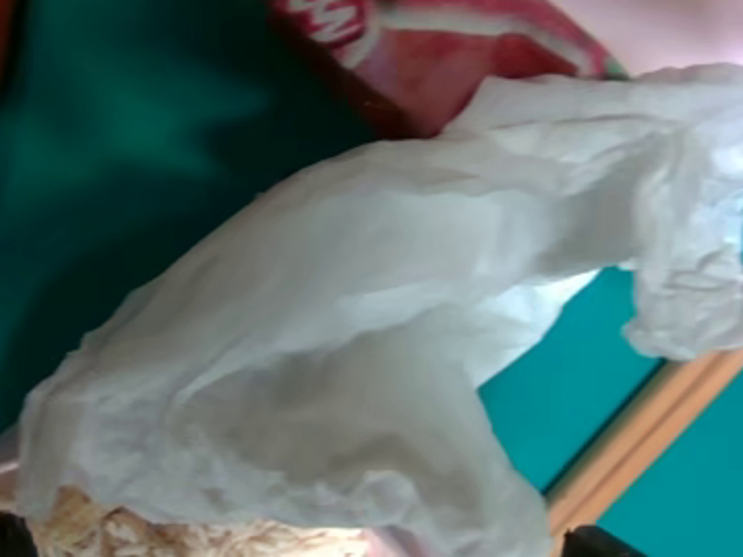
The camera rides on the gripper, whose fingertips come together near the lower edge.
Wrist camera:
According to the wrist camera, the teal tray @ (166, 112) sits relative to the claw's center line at 50 mm up.
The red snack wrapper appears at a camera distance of 79 mm.
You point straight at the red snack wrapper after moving 15 mm to the right and 70 mm up.
